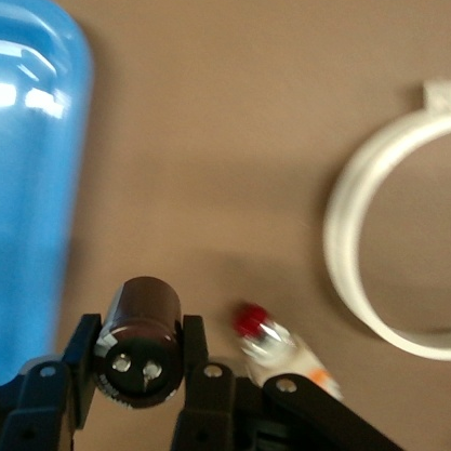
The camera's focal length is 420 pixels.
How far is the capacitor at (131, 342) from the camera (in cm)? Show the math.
Real span ~ 2.8 cm
Edges: (96, 342), (183, 342)
Apparent span = 183 - 96 = 87 px
Distance from the camera = focal length * real span / apparent span = 420 * 2.8 / 87 = 13.5 cm
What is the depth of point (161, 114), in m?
0.258
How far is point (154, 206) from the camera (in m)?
0.266
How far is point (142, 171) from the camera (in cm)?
26.2
